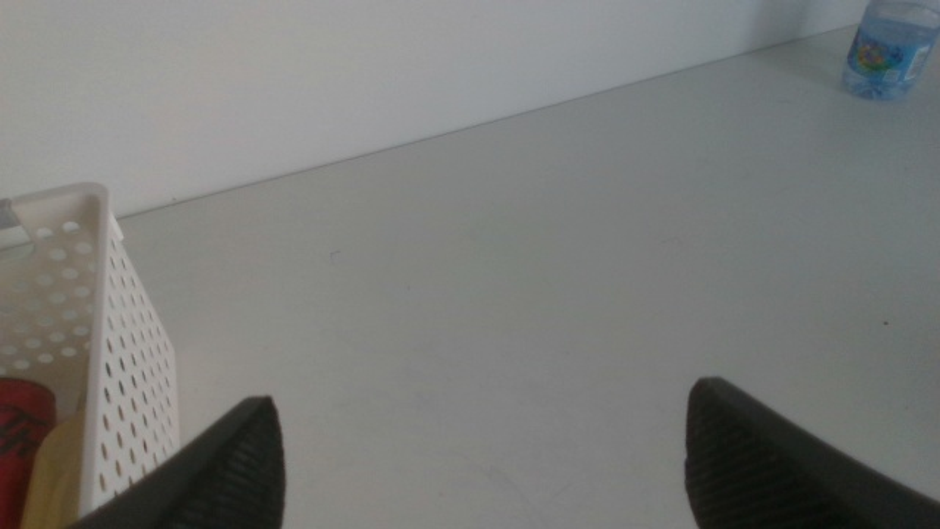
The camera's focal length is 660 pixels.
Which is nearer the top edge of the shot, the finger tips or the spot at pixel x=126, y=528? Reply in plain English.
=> The finger tips are nearer the top of the shot than the spot at pixel x=126, y=528.
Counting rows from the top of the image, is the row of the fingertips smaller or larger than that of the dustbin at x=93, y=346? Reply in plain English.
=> The row number is larger for the fingertips.
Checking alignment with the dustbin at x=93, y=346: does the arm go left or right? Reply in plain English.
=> Left, as far as I can tell.
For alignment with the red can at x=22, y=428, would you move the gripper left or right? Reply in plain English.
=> Left, no doubt.
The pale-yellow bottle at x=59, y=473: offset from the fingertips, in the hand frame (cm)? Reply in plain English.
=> The fingertips need to go 22.0 cm to the left, 15.7 cm down and 18.9 cm forward.
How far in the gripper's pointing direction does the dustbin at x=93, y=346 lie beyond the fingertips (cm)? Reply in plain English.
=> Something like 18.1 cm.
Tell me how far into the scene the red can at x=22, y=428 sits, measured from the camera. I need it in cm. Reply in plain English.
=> Approximately 38.1 cm.
